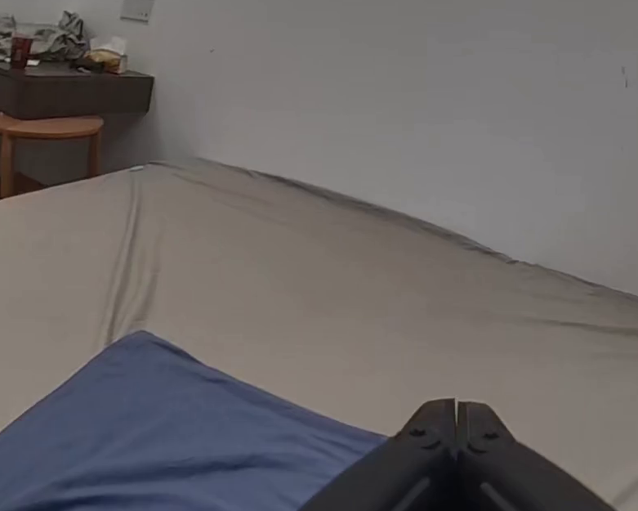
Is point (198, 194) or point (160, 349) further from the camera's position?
point (198, 194)

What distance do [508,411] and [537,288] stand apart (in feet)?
1.97

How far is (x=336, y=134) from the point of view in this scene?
1477 millimetres

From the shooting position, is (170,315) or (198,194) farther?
(198,194)

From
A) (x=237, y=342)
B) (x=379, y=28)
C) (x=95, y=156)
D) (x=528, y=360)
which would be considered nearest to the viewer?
(x=237, y=342)

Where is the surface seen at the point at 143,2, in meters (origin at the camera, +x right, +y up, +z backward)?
(-0.765, 0.964, -1.639)

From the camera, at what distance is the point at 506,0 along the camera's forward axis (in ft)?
3.77

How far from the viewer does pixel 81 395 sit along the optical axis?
549 millimetres

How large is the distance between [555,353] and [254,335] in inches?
23.00

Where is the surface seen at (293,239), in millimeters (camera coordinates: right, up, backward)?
(-64, 38, -1166)

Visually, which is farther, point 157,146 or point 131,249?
point 157,146

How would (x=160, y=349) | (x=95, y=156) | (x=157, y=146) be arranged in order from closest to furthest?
(x=160, y=349) < (x=95, y=156) < (x=157, y=146)

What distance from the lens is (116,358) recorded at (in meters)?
0.63

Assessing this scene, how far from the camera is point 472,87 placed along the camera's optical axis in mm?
1265

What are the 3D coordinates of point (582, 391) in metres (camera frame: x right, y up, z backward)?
(0.459, -0.259, -0.725)

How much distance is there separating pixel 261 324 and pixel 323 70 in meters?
0.96

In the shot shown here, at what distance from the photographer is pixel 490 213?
135.6cm

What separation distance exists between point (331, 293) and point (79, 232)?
22.10 inches

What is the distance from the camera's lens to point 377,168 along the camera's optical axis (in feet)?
4.77

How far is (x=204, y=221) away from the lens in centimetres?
115.5

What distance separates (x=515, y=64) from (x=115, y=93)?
137.1 centimetres

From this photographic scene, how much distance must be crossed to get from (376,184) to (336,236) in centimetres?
32.8

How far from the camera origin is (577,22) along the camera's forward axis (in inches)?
42.56
